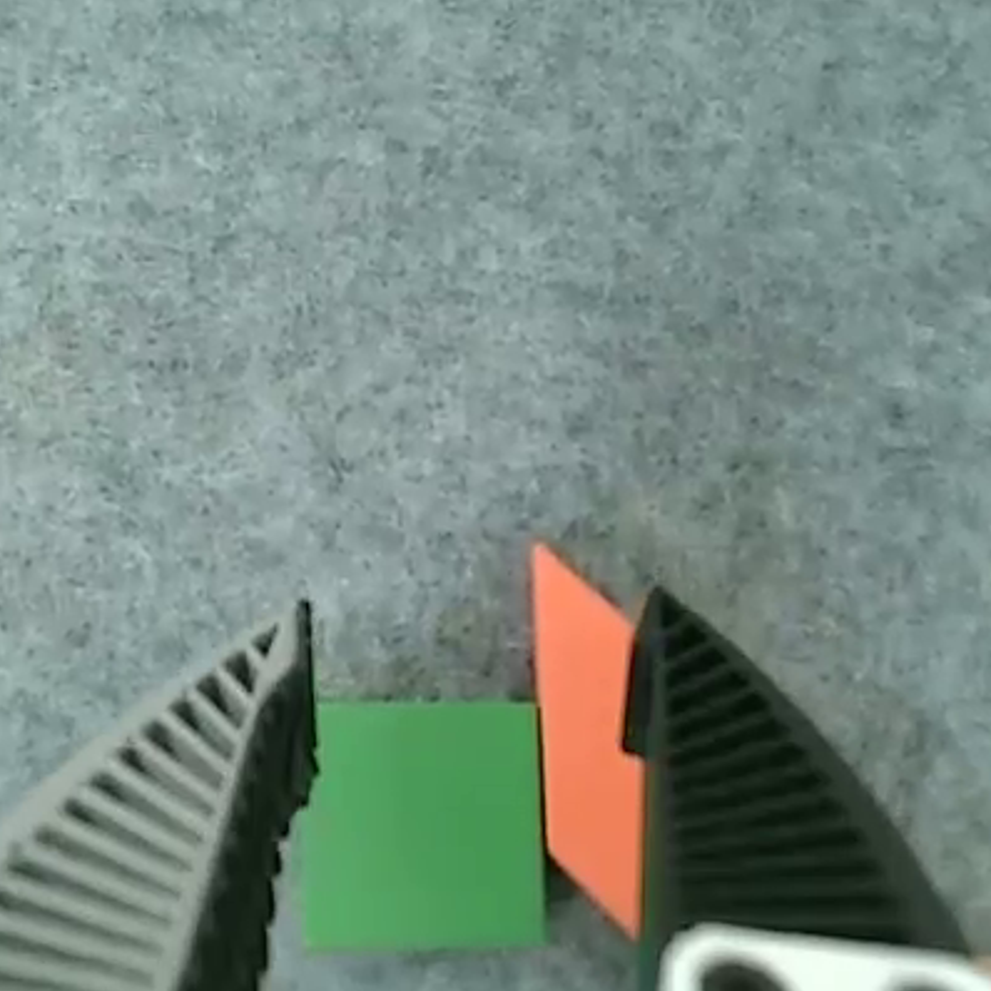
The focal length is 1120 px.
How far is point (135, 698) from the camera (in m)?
0.18
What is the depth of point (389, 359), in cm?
19.8
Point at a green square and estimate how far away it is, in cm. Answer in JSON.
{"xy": [422, 822], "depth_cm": 16.5}
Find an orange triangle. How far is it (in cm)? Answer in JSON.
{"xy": [581, 631], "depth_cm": 17.6}
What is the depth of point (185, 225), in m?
0.20
